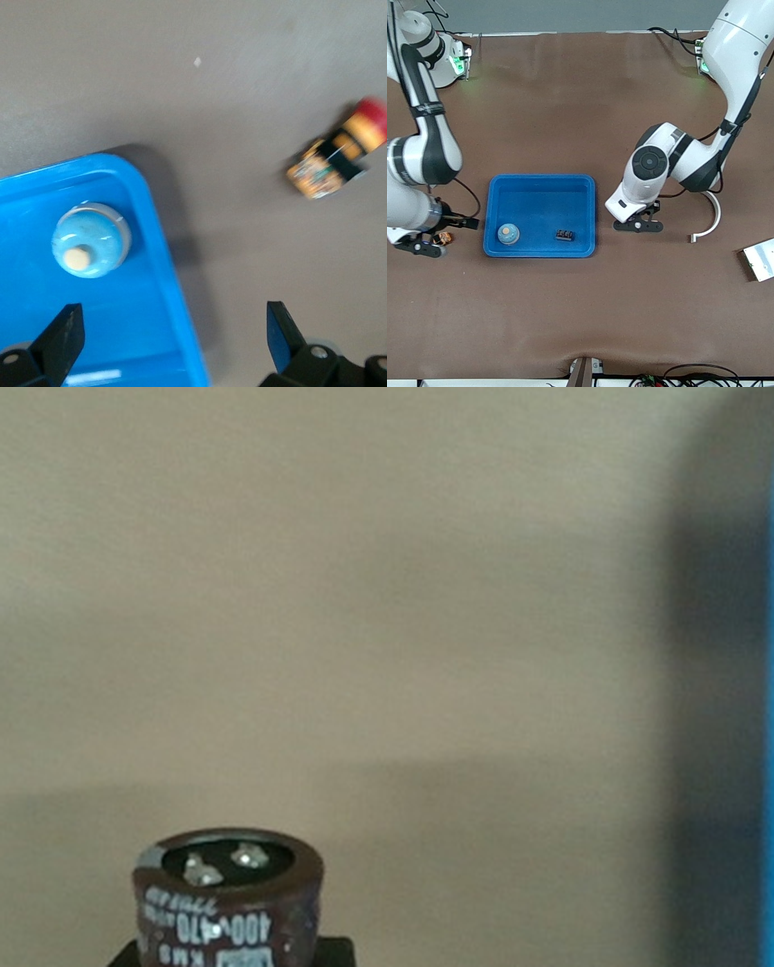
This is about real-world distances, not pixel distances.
<question>Work out how far the point at 126,908 is from the point at 385,804.</question>
<answer>about 71 millimetres</answer>
<question>distance the point at 306,820 and the point at 104,677</question>
<answer>about 62 millimetres</answer>
<question>Has the point at 3,820 got more than 500 millimetres of space between it and the camera?</question>
<answer>no</answer>
<question>How far back from the lens is the point at 467,788?</question>
<answer>about 221 millimetres</answer>
<question>What's the length of the vector from the point at 512,392 to the point at 467,788?</question>
<answer>about 96 millimetres</answer>
<question>What distance separates the point at 306,820 from the camera?</question>
<answer>about 218 millimetres</answer>
<question>What's the distance to the point at 104,677 from the camera position?</question>
<answer>about 208 millimetres</answer>
<question>What's the depth to the point at 512,392?</question>
<answer>about 209 millimetres</answer>
